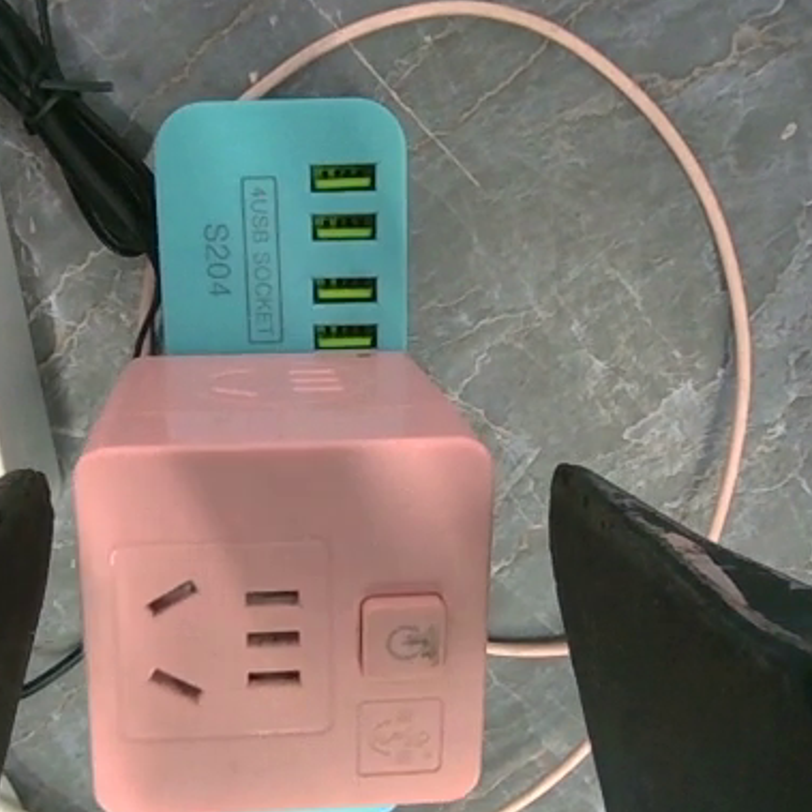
<question>width of the pink cube adapter at (x=283, y=483)? Report lengths in centimeters. Digits only.</question>
<answer>5.7</answer>
